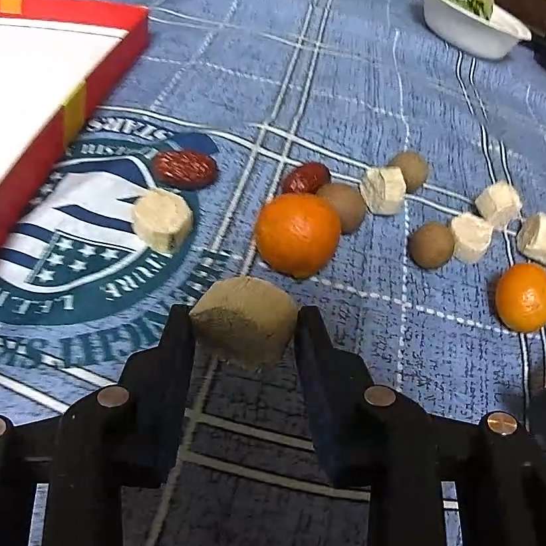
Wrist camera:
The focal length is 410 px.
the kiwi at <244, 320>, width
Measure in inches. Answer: ~1.1 in
